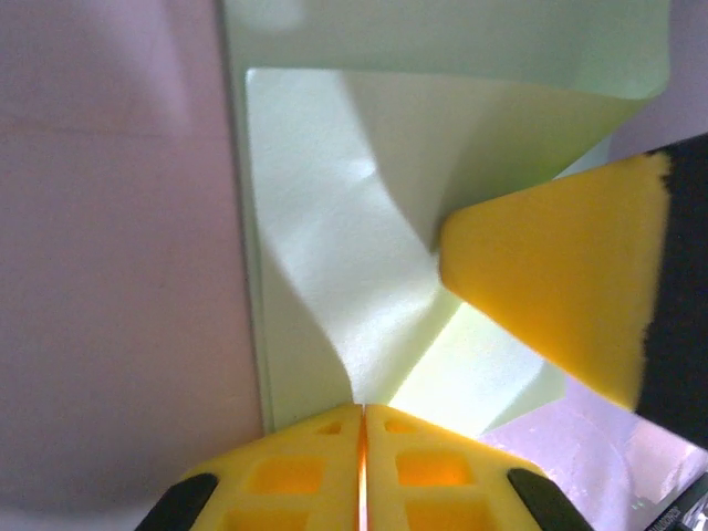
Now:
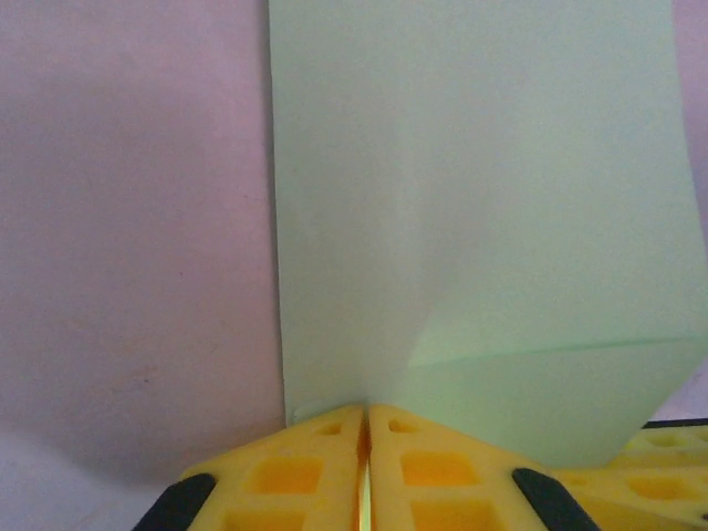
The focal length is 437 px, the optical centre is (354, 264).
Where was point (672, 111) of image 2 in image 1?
out of view
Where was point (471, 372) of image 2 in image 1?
[466, 79]
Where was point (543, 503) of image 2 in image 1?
on the gripper
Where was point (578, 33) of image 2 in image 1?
out of view
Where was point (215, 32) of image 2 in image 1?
out of view
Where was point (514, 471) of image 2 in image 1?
on the gripper
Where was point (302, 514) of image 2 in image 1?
on the gripper
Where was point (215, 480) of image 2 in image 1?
on the gripper
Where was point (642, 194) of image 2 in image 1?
out of view
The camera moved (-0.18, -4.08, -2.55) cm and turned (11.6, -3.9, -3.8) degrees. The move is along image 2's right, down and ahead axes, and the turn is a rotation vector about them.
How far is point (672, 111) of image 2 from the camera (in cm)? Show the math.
Match in image 1: out of view, so can't triangulate
Estimated depth ≈ 11.9 cm
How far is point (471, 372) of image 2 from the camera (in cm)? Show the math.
Match in image 1: (466, 79)
Lens distortion: small
Corrected for the turn = (466, 79) rotated by (-11.6, 3.9, 3.8) degrees = (499, 182)
Shift in y = 182 − 372 = -190 px
Pixels from centre = 182 − 264 = -82 px
Depth = (focal length × move down − pixels from centre × move ahead) / shift = (437 × (-4.08) − (-82) × (-2.55)) / (-190) = (-1782.96 − 209.1) / (-190) = -1992.06 / (-190) = 10.5 cm
